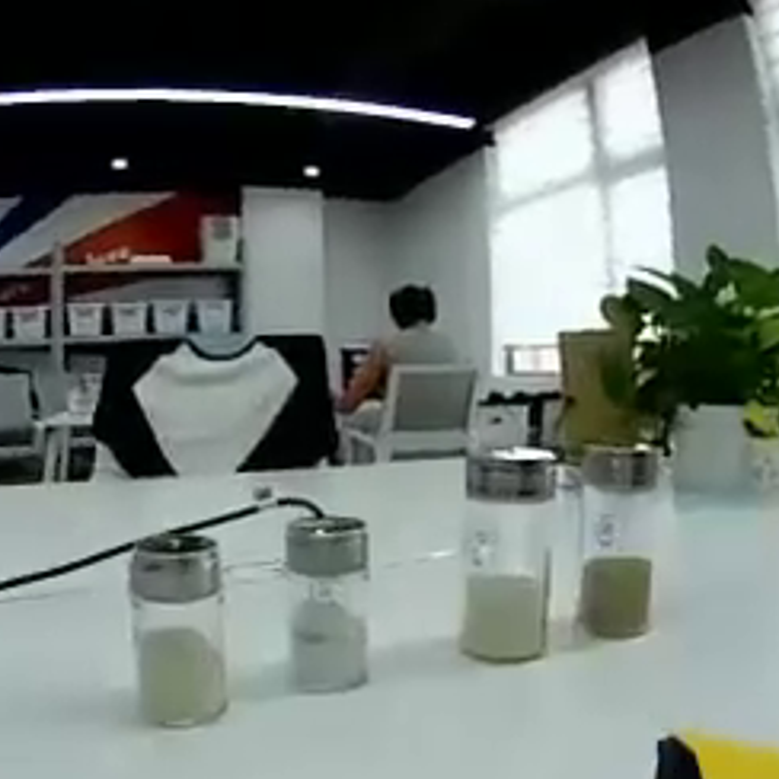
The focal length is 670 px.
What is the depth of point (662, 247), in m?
2.820
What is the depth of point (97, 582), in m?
0.541
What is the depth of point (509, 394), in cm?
383.3
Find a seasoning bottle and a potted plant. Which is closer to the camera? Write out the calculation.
Seasoning bottle: at (173, 569), depth ≈ 29.9 cm
Potted plant: at (713, 362), depth ≈ 83.6 cm
Compare the depths: 29.9 < 83.6
Answer: seasoning bottle
